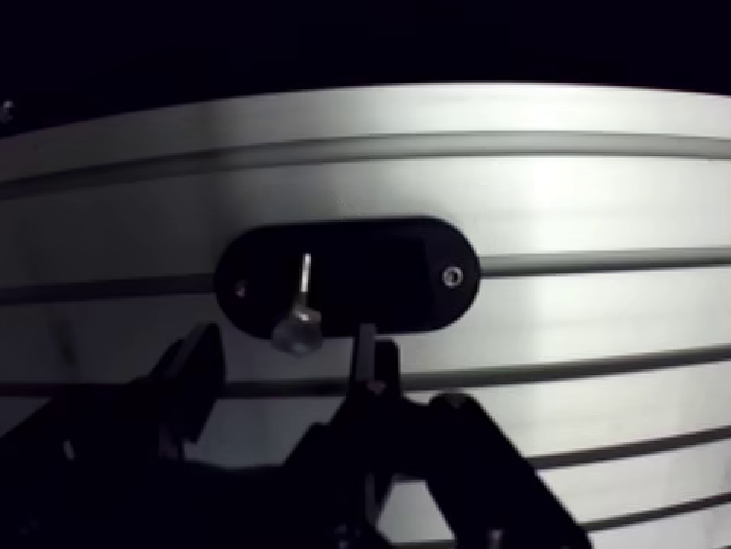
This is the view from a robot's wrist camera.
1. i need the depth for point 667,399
Roughly 0.241m.
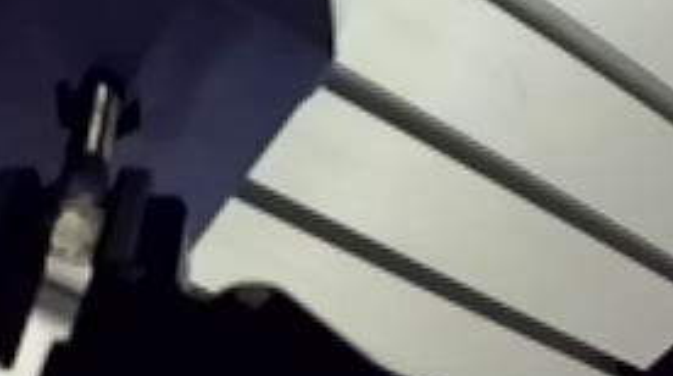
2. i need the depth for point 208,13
Roughly 0.186m.
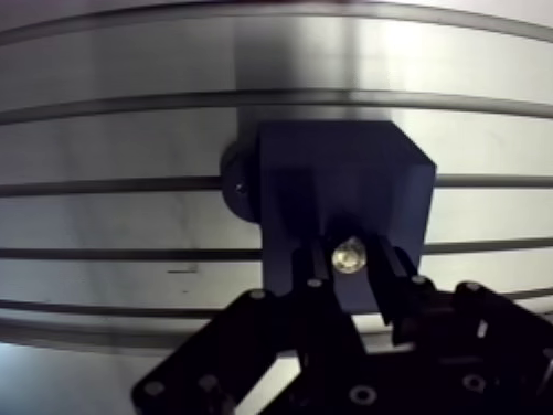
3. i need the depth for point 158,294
Roughly 0.282m.
